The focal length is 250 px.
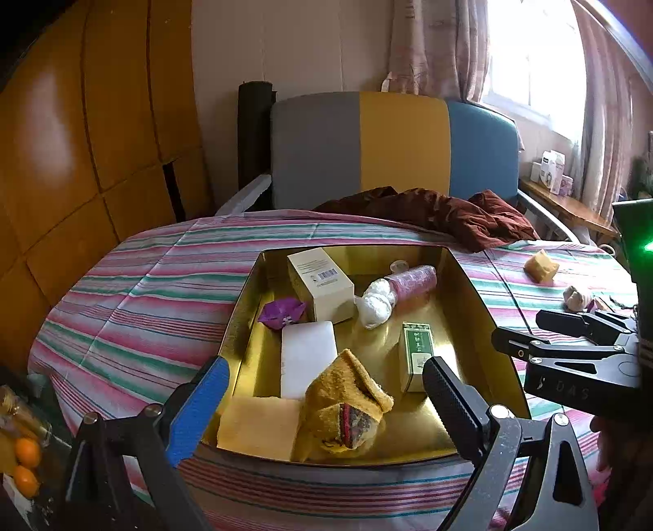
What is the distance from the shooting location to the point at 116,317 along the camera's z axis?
33.1 centimetres

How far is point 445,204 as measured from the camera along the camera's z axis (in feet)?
1.491

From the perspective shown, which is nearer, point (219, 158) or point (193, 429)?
point (193, 429)

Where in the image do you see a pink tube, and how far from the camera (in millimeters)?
(412, 278), 312 millimeters

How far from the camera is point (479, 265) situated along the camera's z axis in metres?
0.391

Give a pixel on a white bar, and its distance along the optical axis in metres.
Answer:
(308, 358), 0.243 metres

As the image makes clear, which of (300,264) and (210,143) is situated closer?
(300,264)

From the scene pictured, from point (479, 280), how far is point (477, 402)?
351 mm

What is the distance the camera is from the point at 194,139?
1.072m

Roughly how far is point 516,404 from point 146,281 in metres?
0.599

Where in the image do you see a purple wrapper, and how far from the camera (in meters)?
(282,312), 0.271 meters

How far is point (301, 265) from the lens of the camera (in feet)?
1.043

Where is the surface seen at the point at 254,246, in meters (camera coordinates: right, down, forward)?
(-0.138, -0.078, 0.475)

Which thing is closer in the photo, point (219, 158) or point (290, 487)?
point (290, 487)

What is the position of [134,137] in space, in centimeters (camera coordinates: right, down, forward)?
(-76.4, -59.7, 64.8)

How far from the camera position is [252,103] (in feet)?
2.942

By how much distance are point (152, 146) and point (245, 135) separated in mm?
441

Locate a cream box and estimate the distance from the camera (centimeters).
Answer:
(320, 283), 28.8 centimeters

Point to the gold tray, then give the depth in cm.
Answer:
[469,286], 27.4 cm

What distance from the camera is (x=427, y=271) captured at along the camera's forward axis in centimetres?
31.8

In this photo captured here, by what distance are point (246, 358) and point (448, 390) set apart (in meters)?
0.237

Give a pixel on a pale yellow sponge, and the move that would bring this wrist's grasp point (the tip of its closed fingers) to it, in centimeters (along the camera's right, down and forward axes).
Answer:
(258, 425), offset (-5.2, 7.5, 4.1)

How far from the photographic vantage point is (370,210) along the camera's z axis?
59.9 centimetres
